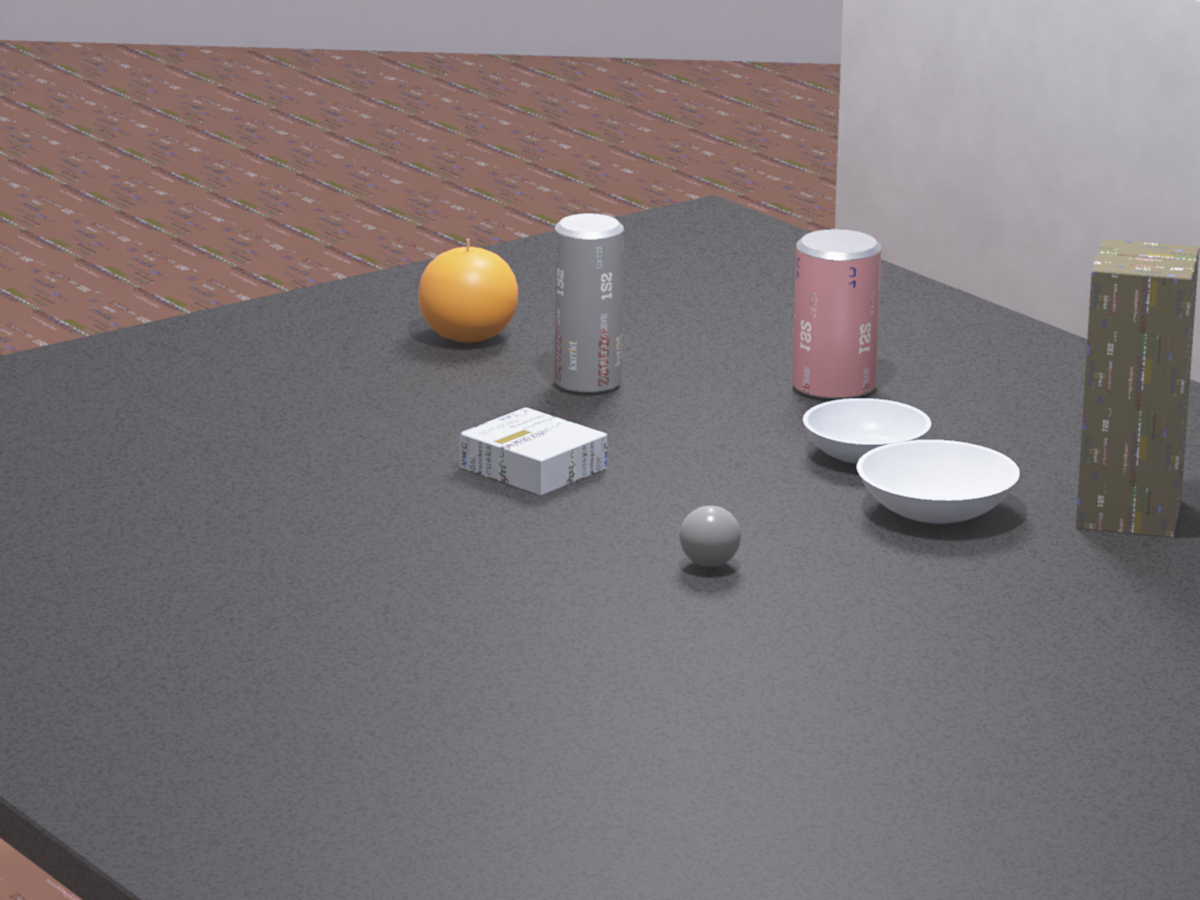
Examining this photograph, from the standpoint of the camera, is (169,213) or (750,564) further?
(169,213)

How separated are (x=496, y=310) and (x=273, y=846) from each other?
0.874 metres

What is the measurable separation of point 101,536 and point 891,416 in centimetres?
61.3

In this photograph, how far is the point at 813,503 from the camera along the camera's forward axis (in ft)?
9.029

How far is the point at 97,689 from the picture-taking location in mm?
2441

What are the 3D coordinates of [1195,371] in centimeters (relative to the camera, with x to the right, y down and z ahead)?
(50.9, -6.7, 322.6)

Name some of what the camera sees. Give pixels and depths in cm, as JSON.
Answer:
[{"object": "box", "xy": [1137, 387], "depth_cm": 266.4}, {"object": "ball", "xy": [710, 536], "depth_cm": 261.4}]

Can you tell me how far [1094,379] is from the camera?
105.09 inches

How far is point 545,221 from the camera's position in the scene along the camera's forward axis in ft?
18.613

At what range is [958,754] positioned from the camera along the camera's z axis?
2.366 metres

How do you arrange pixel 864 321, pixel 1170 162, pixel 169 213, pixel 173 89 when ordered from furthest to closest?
pixel 173 89, pixel 169 213, pixel 1170 162, pixel 864 321

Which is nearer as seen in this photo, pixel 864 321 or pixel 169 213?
pixel 864 321

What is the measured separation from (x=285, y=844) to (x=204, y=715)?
189mm

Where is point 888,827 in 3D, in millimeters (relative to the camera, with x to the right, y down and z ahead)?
(174, 227, 2271)

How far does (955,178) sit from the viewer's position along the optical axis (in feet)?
11.216

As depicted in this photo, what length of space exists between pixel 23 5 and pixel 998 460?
13.466 feet

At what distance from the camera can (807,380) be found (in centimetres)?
294.9

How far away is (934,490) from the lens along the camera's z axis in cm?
276.7
